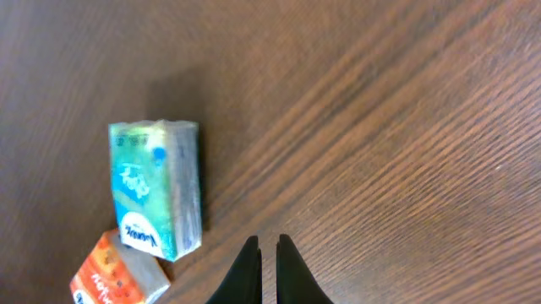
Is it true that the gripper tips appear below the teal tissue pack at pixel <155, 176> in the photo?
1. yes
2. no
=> 1. yes
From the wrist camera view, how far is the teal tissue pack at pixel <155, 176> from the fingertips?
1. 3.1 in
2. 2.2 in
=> 1. 3.1 in
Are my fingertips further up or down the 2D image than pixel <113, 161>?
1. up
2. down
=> 2. down
